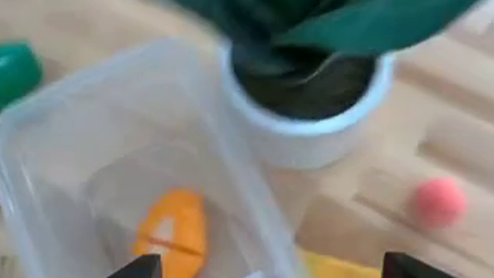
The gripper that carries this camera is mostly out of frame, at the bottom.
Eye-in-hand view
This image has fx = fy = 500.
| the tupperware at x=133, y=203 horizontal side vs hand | Left |
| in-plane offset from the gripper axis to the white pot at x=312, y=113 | 0.032 m to the right and 0.000 m up |
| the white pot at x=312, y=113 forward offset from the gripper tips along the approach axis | 0.166 m |
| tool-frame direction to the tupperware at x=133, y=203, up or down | Down |
